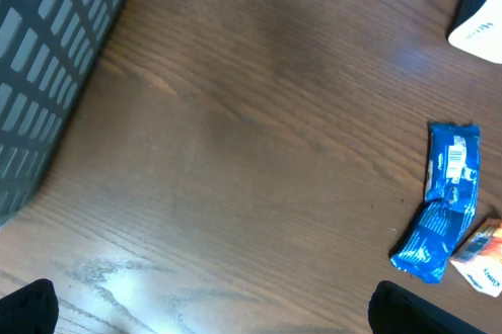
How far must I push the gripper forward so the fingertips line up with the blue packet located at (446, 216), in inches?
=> 10 inches.
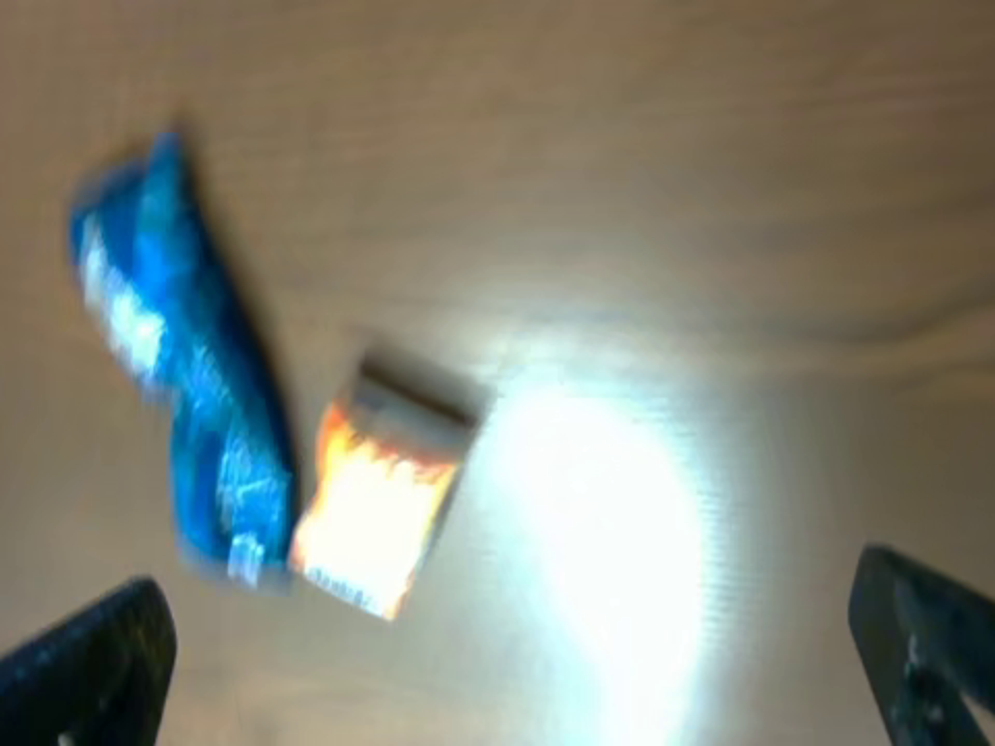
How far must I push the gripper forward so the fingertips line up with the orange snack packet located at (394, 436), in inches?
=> 6 inches.
